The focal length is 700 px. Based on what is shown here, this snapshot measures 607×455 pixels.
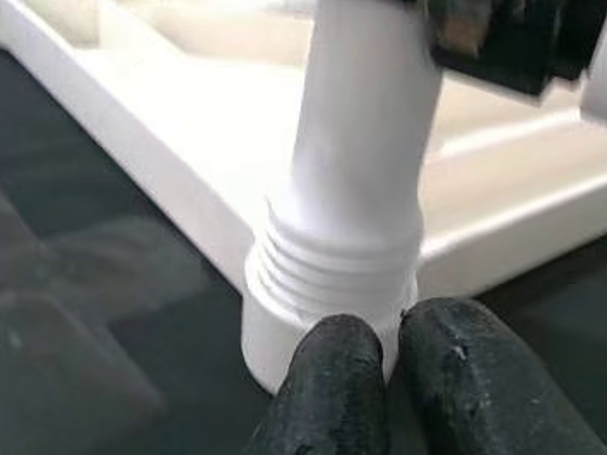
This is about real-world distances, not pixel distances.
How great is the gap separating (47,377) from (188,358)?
0.150 feet

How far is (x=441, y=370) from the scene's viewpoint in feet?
0.251

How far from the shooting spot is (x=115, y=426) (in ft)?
0.718

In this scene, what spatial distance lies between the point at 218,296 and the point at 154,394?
52mm

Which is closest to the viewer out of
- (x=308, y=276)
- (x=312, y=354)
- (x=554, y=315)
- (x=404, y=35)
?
(x=312, y=354)

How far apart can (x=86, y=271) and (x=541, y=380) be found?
237 millimetres

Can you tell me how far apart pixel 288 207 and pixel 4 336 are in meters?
0.123

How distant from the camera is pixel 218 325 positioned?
25.8 centimetres

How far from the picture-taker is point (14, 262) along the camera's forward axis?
28.3 centimetres

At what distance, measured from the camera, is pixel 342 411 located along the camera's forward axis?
69mm

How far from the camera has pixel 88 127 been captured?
0.365m

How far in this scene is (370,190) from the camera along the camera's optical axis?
180mm

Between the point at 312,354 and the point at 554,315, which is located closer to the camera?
the point at 312,354

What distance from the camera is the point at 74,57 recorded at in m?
0.355

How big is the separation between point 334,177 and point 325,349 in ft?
0.330

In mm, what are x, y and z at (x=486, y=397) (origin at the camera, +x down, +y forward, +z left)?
(17, 68, -18)

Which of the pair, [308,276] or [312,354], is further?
[308,276]

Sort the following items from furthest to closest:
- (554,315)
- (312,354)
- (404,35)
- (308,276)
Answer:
1. (554,315)
2. (308,276)
3. (404,35)
4. (312,354)

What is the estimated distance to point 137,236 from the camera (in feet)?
0.989

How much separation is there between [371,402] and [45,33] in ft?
1.176

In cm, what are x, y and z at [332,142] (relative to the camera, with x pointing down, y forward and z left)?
(-2.1, 17.5, -0.8)

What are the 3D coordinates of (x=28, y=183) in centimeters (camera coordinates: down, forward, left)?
(-2.0, 32.9, 12.4)
